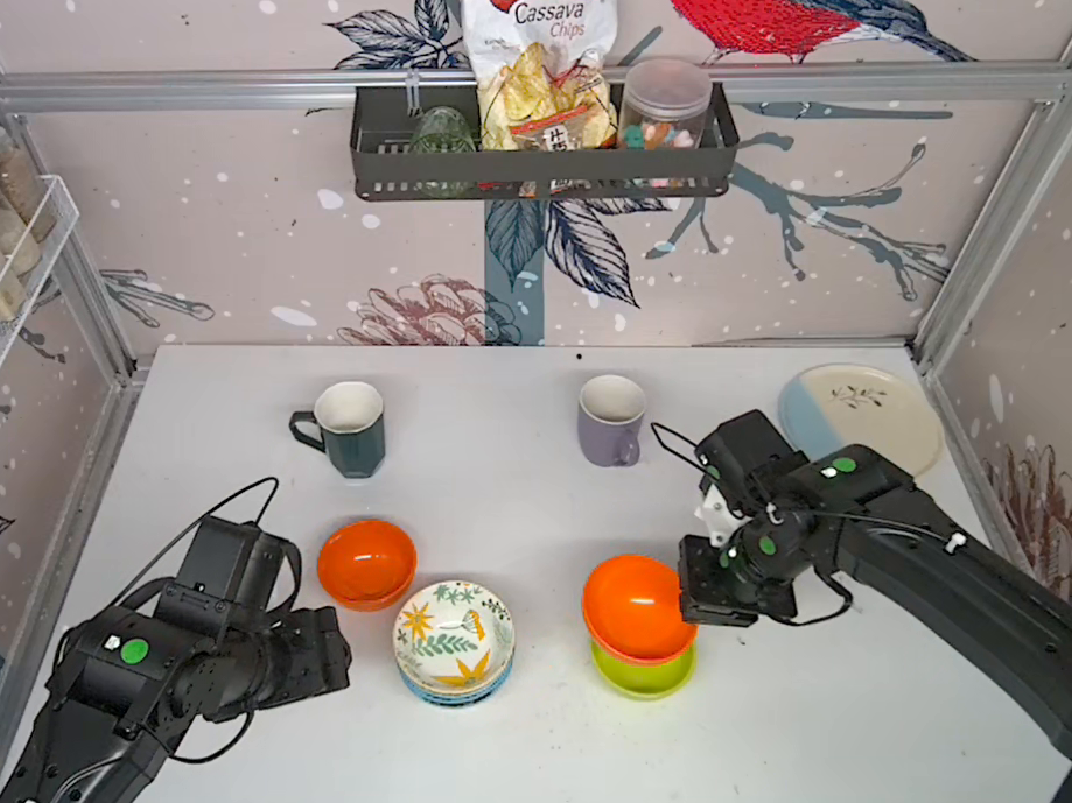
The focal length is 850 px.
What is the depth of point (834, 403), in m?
1.171
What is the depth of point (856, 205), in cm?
112.9
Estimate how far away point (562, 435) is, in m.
1.150
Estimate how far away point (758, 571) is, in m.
0.683
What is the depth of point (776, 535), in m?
0.615
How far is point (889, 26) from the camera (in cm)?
93.3
